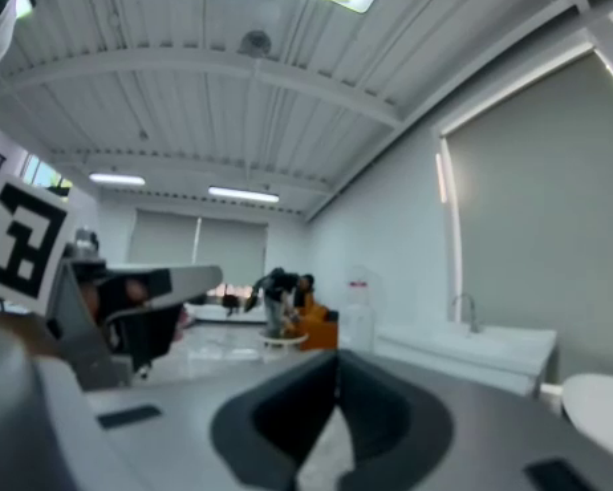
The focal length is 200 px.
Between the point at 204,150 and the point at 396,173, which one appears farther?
the point at 204,150

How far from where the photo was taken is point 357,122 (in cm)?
206.1

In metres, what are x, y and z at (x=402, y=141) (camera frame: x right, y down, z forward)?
(1.050, -1.195, 1.958)

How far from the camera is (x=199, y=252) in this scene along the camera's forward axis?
467.5 centimetres

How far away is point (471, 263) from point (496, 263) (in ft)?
0.682

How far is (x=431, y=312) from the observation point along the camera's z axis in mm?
1372

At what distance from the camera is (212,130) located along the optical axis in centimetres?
235.8

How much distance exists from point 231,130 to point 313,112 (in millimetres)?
1106

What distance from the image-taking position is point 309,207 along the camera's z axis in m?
4.898

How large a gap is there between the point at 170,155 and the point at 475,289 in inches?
167.72

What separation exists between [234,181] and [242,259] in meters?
1.962

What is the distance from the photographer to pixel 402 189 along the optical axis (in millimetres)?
1918

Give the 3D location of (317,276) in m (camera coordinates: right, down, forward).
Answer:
(0.234, 0.666, 4.231)

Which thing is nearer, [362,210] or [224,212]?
[362,210]

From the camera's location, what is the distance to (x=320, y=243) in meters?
4.292

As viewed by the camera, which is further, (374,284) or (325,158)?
(325,158)

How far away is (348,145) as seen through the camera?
2.483 meters

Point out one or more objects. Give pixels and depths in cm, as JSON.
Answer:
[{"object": "sink", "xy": [471, 350], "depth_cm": 63.7}]
